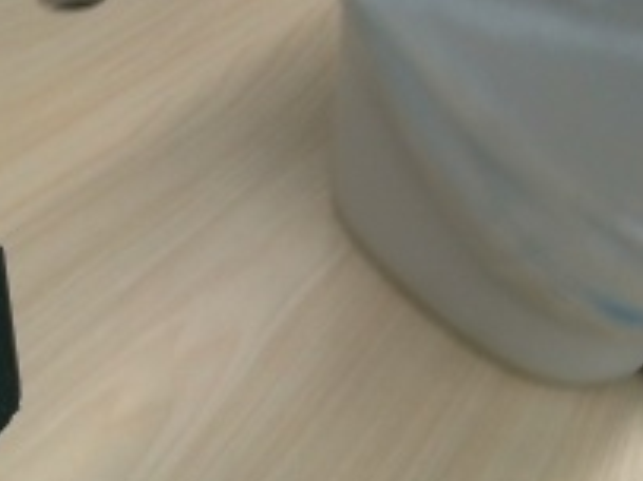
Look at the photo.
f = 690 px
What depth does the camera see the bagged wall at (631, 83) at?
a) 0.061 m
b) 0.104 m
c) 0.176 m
c)
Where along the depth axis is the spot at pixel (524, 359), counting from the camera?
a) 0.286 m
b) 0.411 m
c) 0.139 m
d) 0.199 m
a)
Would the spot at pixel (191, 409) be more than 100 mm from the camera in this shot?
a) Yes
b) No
a)
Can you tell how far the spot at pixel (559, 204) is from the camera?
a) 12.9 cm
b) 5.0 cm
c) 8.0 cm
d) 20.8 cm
d)
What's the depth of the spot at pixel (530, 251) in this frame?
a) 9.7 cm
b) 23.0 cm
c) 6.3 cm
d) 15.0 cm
b)
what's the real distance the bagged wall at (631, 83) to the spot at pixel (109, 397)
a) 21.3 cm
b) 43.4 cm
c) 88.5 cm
a)
